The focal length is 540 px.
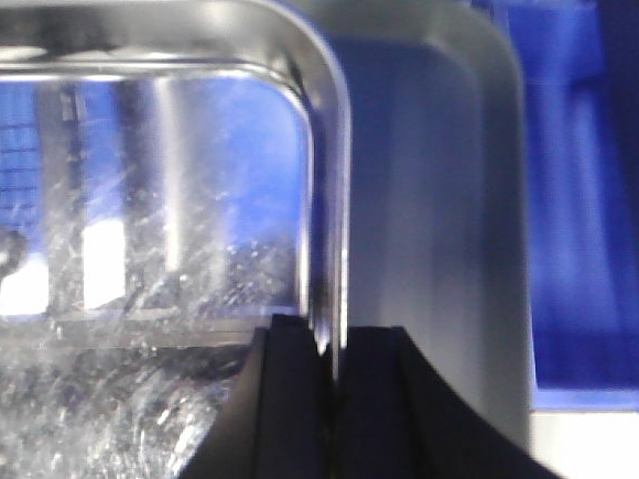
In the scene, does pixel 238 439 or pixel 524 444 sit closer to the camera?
pixel 238 439

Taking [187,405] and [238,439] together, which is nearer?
[238,439]

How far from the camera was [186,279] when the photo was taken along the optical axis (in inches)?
6.01

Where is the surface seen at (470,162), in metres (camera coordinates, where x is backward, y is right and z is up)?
(-0.178, 0.050, 0.026)

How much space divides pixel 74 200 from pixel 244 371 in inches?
3.43

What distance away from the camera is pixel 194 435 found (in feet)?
0.495

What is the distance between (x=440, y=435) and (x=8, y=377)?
0.128m

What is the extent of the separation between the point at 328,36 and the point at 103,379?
128mm

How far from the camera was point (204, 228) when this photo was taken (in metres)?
0.154

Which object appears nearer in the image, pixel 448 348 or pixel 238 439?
pixel 238 439

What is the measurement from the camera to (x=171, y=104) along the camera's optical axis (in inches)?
6.09

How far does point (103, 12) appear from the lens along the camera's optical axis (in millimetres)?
136

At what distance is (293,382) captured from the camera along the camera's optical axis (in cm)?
9.4

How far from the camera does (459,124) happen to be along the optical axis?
179mm

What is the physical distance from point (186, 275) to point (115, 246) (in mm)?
22

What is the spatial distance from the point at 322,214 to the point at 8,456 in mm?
107

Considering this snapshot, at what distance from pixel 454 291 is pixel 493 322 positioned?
0.048 ft

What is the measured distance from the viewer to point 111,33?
14.4cm

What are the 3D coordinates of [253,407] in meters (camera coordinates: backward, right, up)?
(-0.087, -0.010, -0.027)

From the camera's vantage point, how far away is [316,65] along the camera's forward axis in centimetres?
13.8

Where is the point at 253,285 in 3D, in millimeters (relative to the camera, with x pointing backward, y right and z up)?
(-152, -18, -13)
